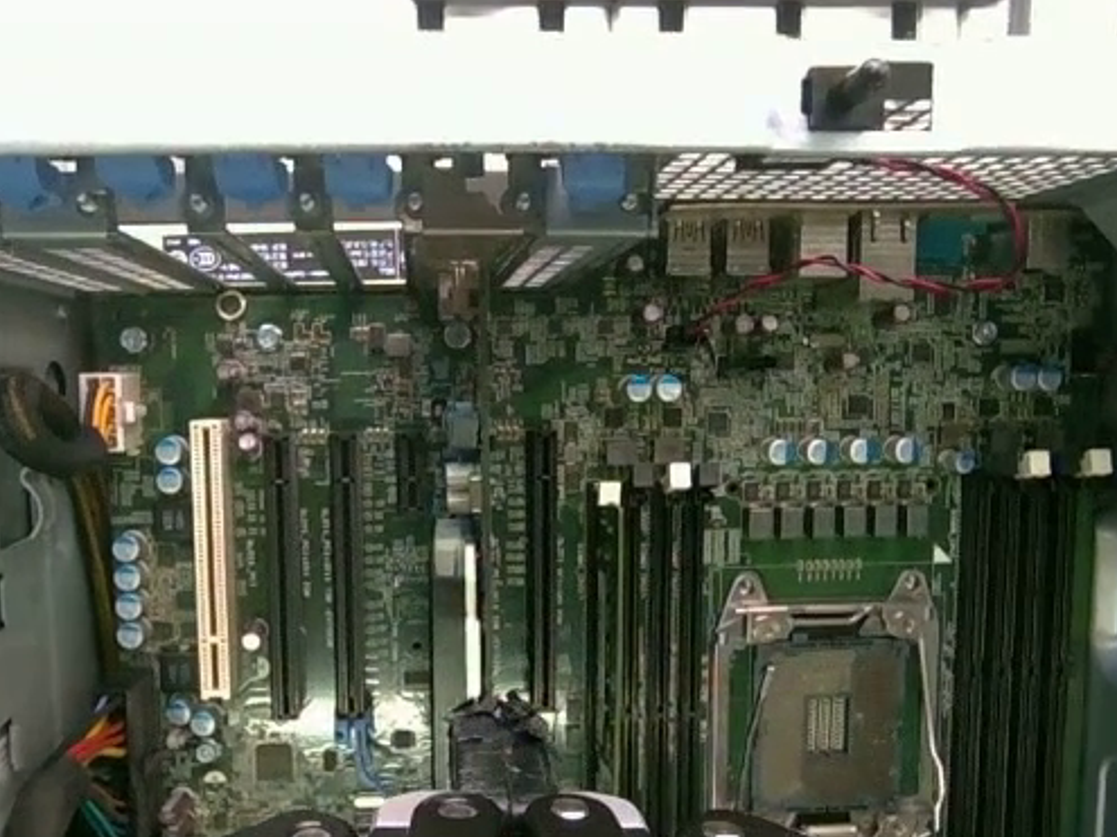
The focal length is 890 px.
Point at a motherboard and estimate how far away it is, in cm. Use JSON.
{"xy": [614, 501], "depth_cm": 26.4}
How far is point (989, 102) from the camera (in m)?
0.129
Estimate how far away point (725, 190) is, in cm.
23.4
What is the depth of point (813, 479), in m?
0.286
